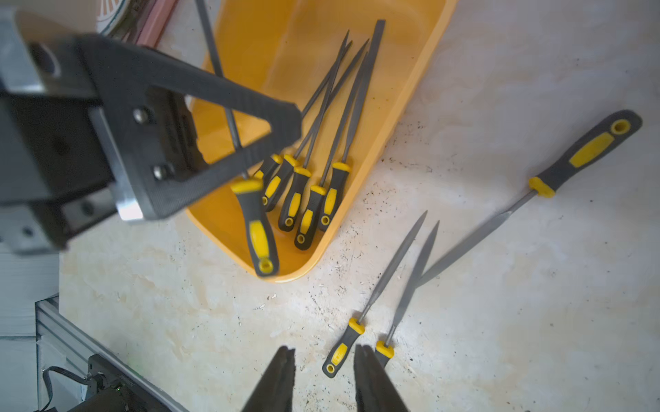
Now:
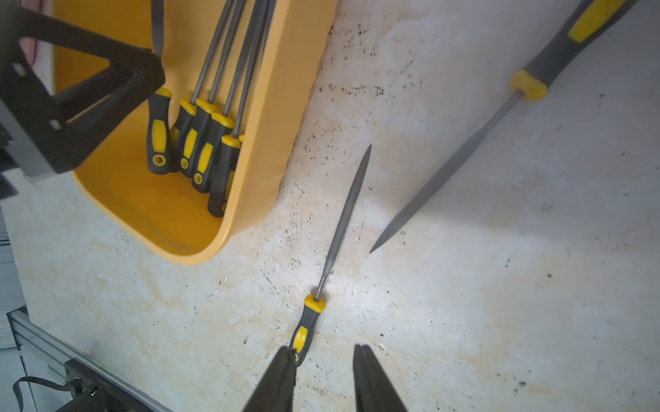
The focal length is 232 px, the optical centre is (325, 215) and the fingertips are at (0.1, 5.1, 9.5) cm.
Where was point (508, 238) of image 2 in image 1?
[521, 292]
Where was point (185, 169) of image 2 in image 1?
[262, 203]
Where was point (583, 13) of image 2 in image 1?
[579, 150]
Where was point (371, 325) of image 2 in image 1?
[403, 350]
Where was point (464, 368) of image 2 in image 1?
[480, 394]
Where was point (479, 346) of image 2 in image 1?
[493, 377]
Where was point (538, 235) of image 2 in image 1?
[545, 292]
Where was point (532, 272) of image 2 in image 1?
[539, 320]
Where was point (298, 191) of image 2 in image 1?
[352, 232]
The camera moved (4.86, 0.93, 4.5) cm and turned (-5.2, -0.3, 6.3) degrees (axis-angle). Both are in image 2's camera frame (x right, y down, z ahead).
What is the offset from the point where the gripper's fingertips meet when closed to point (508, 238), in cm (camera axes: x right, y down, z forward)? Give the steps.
Same point in image 1: (521, 292)
Lens distortion: small
With the camera's turn undone = (521, 292) rotated by (5.2, 0.3, -6.3) degrees = (525, 248)
Shift in x = 525 - 508 = 17 px
Pixels from centre = 525 - 325 = 200 px
Depth = (focal length * move right - pixels from centre * move ahead) / shift = (232 * 4.86 - 200 * 4.5) / 17 = (1127.52 - 900) / 17 = 227.52 / 17 = 13.4 cm
Right of the camera = (x - centre x) * depth / focal length = (508 - 325) * 13.4 / 232 = 10.6 cm
Down from the camera = (y - centre y) * depth / focal length = (238 - 215) * 13.4 / 232 = 1.3 cm
From the fingertips = (right, down, depth) - fingertips = (10.6, 1.3, 13.4) - (0.1, 5.1, 9.5) = (10.5, -3.8, 3.9) cm
Between the fingers? no
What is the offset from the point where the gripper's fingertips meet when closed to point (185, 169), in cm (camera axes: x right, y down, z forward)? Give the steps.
Same point in image 1: (262, 203)
Lens distortion: small
With the camera's turn undone = (262, 203) rotated by (5.2, 0.3, -6.3) degrees = (261, 189)
Shift in x = 261 - 185 = 76 px
Pixels from centre = 261 - 325 = -64 px
Depth = (focal length * move right - pixels from centre * move ahead) / shift = (232 * 4.86 - (-64) * 4.5) / 76 = (1127.52 - (-288)) / 76 = 1415.52 / 76 = 18.6 cm
Right of the camera ~ -11.2 cm
Down from the camera ~ -3.4 cm
From the fingertips = (right, down, depth) - fingertips = (-11.2, -3.4, 18.6) - (0.1, 5.1, 9.5) = (-11.3, -8.5, 9.1) cm
Between the fingers? no
